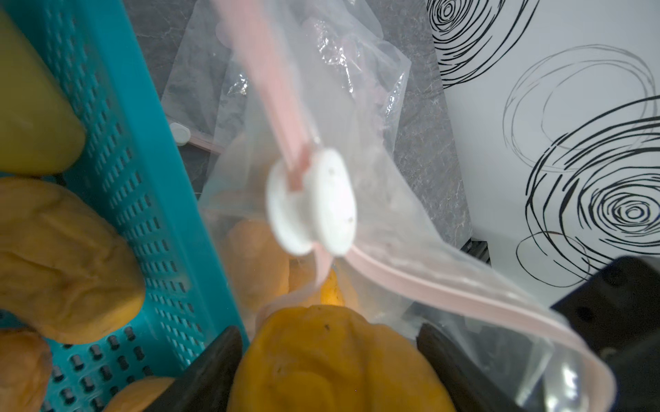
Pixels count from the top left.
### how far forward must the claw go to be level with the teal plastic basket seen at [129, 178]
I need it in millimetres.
Approx. 44 mm.

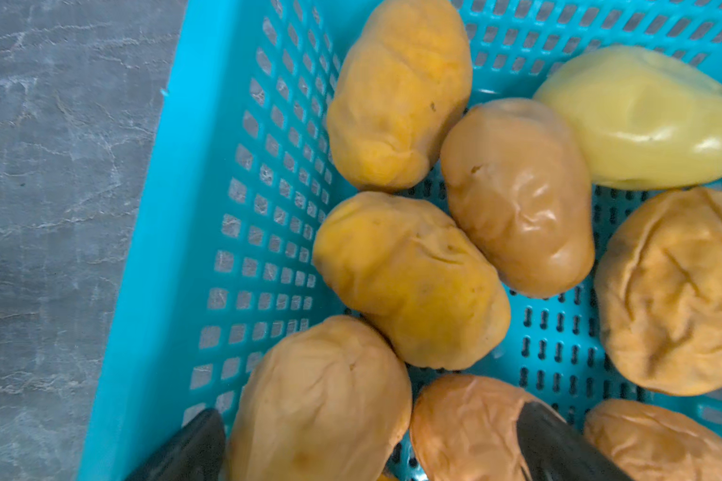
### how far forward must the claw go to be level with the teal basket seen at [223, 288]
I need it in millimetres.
Approx. 24 mm.

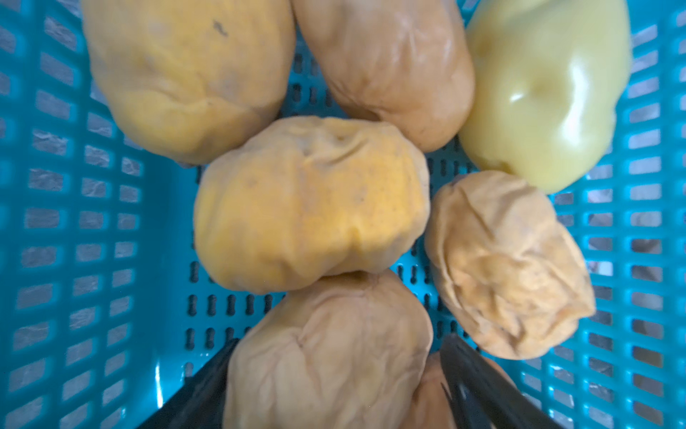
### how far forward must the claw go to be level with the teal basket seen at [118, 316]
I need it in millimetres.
Approx. 8 mm.

